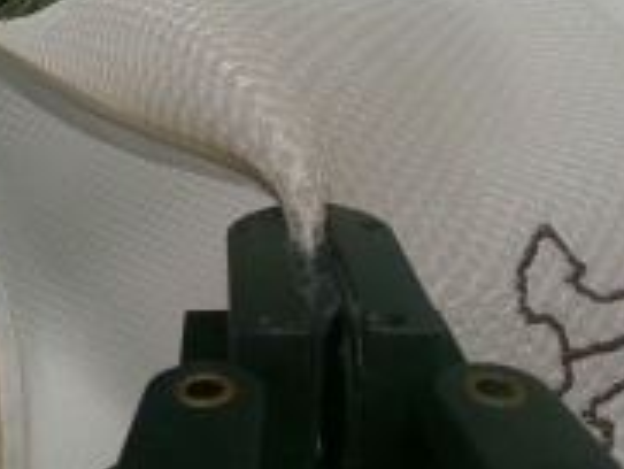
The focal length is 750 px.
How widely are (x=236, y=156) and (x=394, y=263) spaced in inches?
2.10

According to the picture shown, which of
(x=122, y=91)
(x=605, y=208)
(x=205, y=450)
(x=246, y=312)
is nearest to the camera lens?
(x=205, y=450)

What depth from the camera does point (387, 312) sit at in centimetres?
8.4

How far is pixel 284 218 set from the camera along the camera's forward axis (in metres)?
0.119

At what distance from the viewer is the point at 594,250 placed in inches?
7.29

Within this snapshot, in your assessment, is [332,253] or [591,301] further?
[591,301]

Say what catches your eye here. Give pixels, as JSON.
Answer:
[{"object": "mesh bag", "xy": [546, 74]}]

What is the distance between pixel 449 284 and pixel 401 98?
46 mm

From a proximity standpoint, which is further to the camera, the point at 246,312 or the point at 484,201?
the point at 484,201

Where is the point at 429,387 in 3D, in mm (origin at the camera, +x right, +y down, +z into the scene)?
(11, 15, 75)

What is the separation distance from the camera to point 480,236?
17.4 centimetres

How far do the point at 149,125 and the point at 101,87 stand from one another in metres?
0.017

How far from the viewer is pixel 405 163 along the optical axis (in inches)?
6.73

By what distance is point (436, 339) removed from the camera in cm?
8.1

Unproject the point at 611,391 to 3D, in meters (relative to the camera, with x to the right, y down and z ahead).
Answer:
(0.065, 0.034, 0.171)

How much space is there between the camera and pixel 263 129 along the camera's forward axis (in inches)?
5.27

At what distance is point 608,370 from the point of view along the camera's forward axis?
17.3 cm
